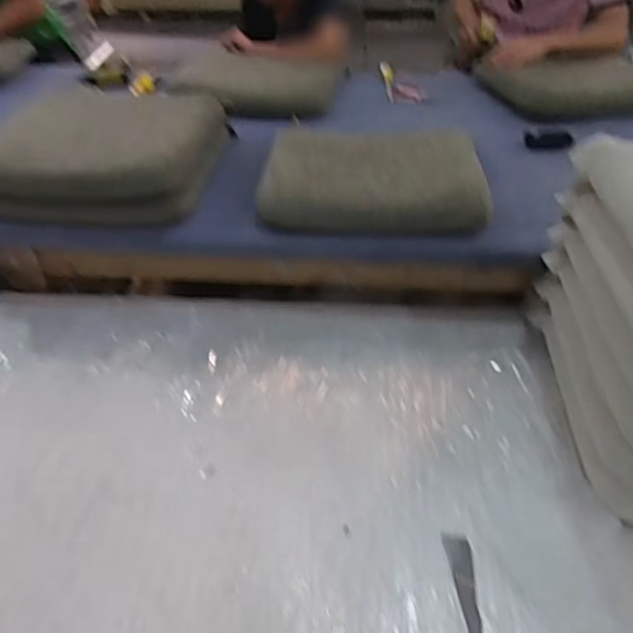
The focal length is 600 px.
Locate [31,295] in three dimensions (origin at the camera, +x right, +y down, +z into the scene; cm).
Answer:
(-58.0, -4.2, 121.3)

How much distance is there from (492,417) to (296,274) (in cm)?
44.8

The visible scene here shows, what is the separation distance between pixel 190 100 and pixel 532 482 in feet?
3.193

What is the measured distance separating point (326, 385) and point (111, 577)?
43.4 cm

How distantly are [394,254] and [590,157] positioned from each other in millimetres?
368

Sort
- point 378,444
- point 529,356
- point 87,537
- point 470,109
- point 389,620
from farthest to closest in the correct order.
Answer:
1. point 470,109
2. point 529,356
3. point 378,444
4. point 87,537
5. point 389,620

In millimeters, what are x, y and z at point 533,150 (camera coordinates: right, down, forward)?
(503, -385, 1384)

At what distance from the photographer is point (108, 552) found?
0.764 metres

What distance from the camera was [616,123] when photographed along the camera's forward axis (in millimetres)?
1431

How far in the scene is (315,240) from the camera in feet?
3.639

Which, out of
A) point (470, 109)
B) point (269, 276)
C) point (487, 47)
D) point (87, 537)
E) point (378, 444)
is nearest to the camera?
point (87, 537)

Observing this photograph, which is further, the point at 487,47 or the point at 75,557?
the point at 487,47

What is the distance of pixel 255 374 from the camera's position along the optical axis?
40.62 inches

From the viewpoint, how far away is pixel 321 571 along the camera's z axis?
75.0 centimetres

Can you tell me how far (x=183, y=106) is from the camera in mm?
1231

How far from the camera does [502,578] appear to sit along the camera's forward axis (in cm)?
73.7

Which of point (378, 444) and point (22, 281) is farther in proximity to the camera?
point (22, 281)

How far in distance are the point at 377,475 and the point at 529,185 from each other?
2.503 ft

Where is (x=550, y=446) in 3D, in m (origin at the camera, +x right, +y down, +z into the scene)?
(0.345, 0.192, 0.877)

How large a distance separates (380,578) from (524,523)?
0.683 feet

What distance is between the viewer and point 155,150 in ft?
3.535

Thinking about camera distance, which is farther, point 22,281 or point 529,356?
point 22,281

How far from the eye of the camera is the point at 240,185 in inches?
47.11
